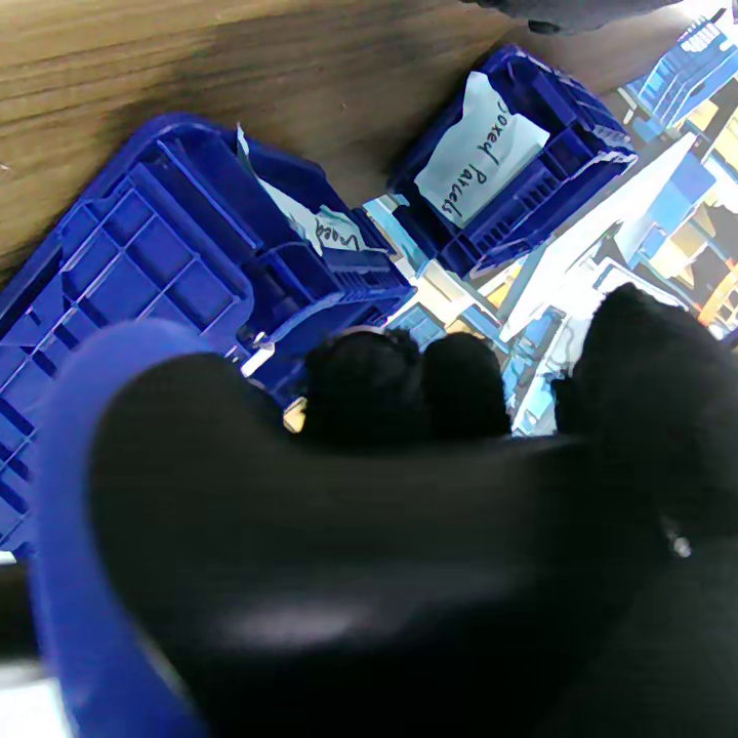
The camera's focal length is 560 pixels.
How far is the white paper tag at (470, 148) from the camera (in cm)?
56.5
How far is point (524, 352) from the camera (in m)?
0.74
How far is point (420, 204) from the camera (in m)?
0.62
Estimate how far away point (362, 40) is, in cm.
39.5
